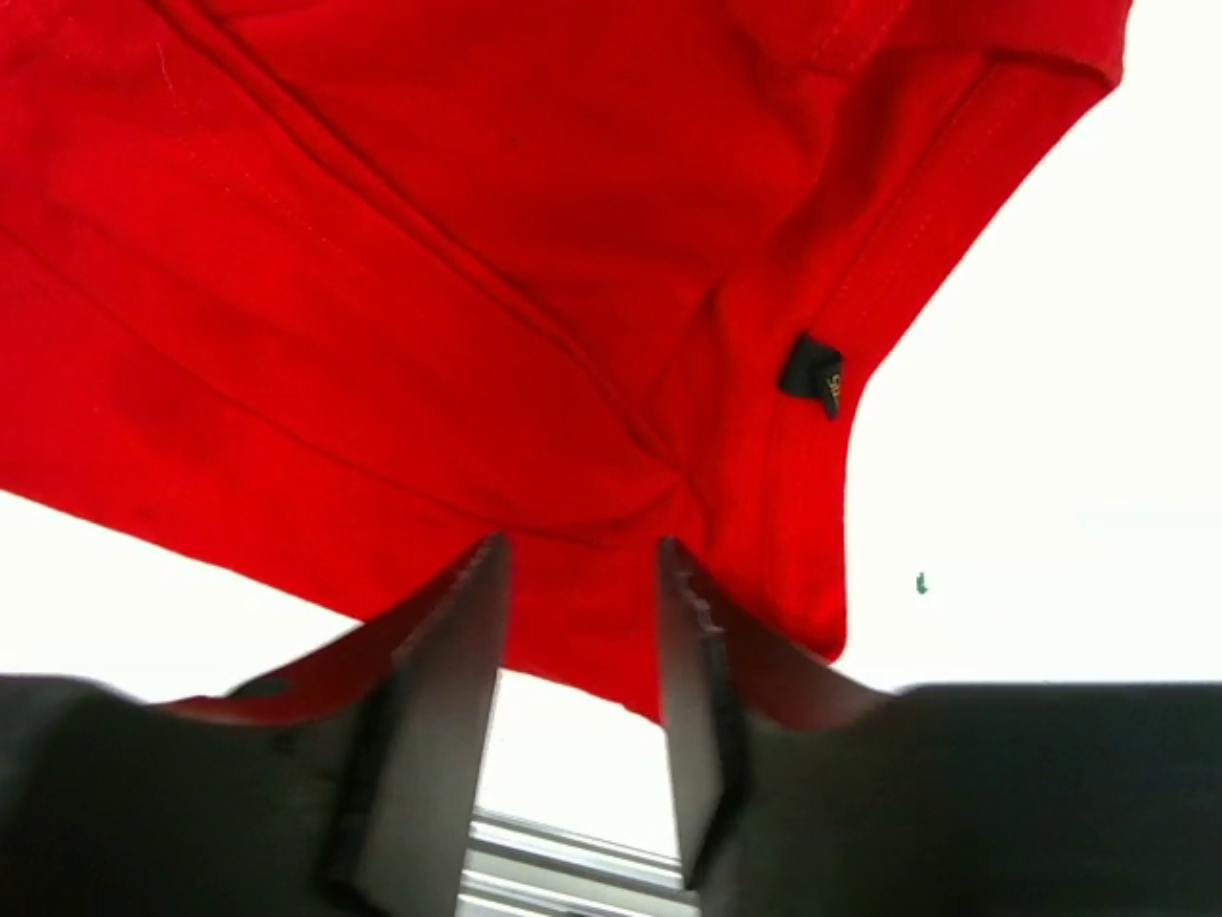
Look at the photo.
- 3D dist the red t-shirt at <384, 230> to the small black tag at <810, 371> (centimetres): 11.1
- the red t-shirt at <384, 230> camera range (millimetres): 182
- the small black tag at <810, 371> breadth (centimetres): 1.6
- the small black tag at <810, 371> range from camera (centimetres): 19.0
